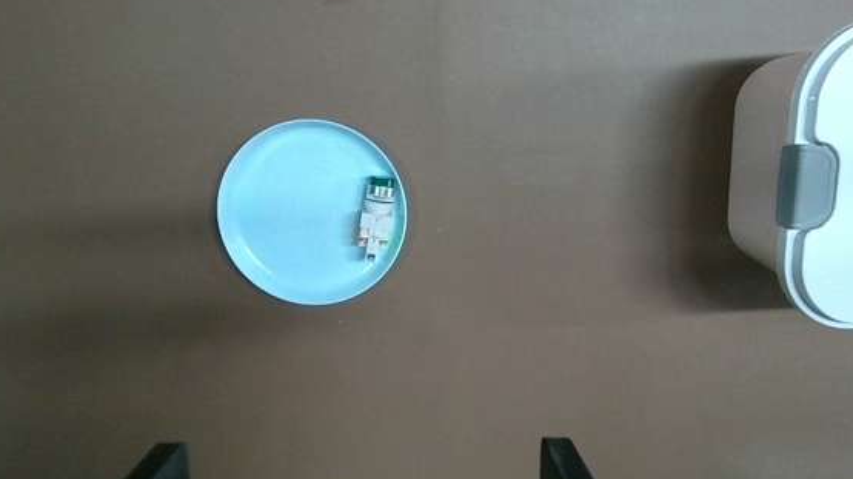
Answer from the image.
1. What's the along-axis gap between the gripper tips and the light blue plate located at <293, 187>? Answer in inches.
17.1 inches.
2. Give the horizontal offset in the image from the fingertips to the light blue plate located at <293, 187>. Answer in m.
Left 0.101 metres.
